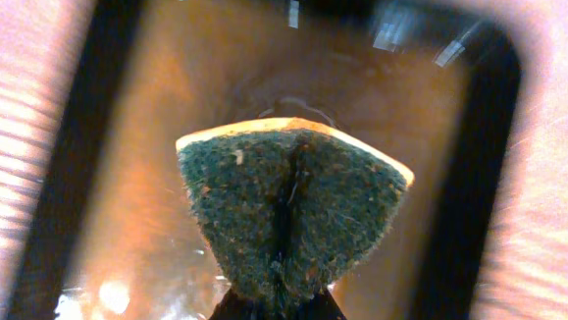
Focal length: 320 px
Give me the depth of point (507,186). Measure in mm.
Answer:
174
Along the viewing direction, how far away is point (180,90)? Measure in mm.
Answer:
163
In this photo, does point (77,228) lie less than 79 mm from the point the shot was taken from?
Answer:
no
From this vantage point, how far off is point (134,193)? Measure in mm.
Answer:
160
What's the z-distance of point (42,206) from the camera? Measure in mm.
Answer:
161
